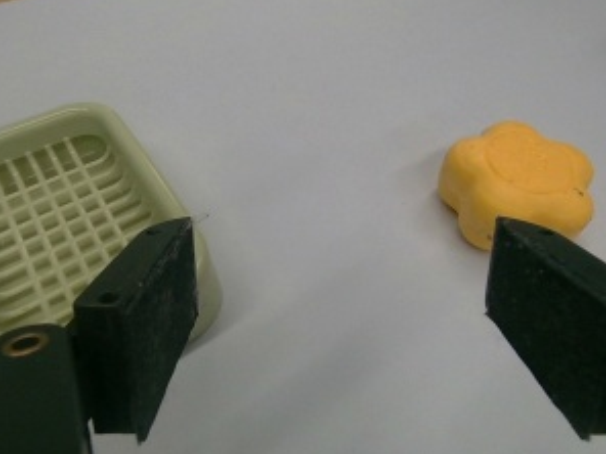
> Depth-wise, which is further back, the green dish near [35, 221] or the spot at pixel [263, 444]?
green dish near [35, 221]
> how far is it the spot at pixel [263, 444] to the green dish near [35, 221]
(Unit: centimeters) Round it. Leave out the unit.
13
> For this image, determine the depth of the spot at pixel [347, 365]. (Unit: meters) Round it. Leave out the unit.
0.17
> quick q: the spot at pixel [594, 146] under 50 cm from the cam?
Yes.
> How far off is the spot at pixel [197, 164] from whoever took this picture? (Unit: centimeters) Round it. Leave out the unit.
23
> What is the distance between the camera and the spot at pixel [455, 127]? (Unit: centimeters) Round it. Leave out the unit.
26
